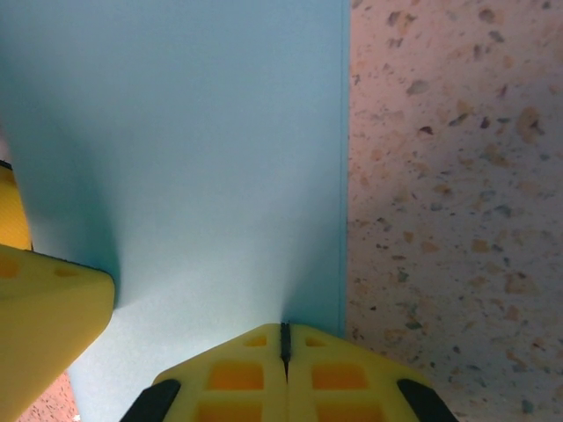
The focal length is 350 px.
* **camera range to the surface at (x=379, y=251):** 7.6 centimeters
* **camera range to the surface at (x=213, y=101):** 8.5 centimeters
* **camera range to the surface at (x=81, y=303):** 7.8 centimeters
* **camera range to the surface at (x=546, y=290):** 6.3 centimeters
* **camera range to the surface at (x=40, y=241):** 12.4 centimeters
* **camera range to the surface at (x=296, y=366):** 6.8 centimeters
